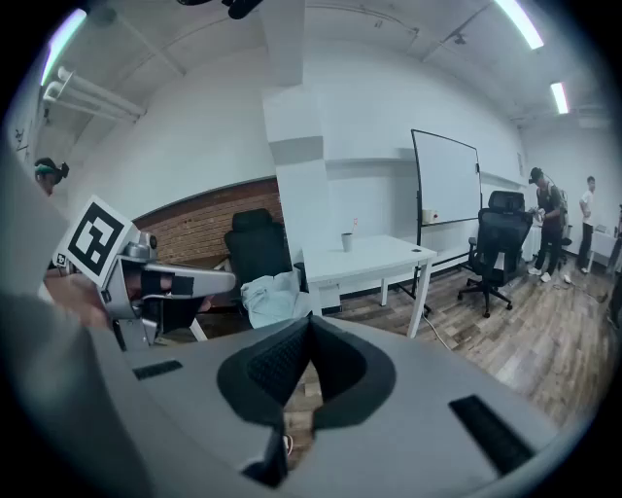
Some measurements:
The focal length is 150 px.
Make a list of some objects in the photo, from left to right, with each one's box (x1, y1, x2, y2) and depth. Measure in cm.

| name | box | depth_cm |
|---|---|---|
| black office chair | [225, 208, 306, 290] | 119.5 |
| light blue cloth | [241, 268, 311, 328] | 98.0 |
| white cup | [341, 232, 353, 252] | 94.1 |
| white cup | [422, 209, 432, 225] | 107.5 |

